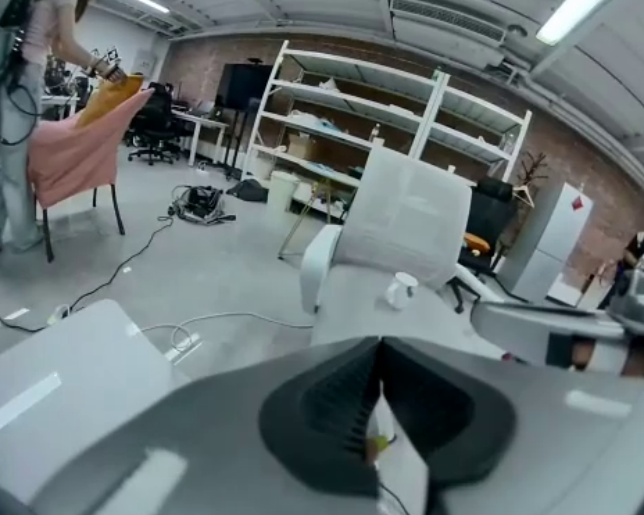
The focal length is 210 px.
The distance between the camera and the mug near <401, 289> comes out to 1.8 feet.
The surface at <283, 300> appears at a camera distance of 3.7 feet.
The estimated depth of the surface at <306, 307> from the camera is 2.0 feet.
The surface at <283, 300> and the mug near <401, 289> sit about 2.4 feet from each other.
In camera coordinates, the surface at <217, 196> has a depth of 5.8 feet.
Going straight from the surface at <233, 339> to the surface at <318, 125> covers 7.1 feet.
